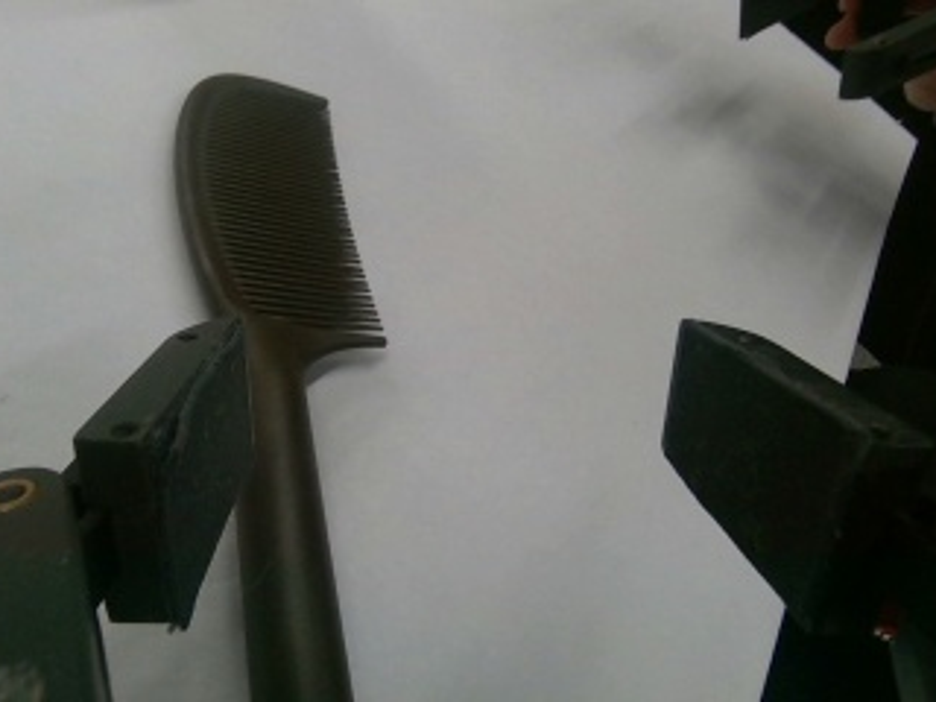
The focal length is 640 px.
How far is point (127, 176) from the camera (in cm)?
17.7
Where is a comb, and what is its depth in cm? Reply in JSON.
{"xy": [264, 212], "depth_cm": 18.3}
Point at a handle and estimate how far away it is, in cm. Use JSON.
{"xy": [293, 624], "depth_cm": 12.2}
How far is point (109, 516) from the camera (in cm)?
6.8
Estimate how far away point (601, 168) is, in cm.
28.1
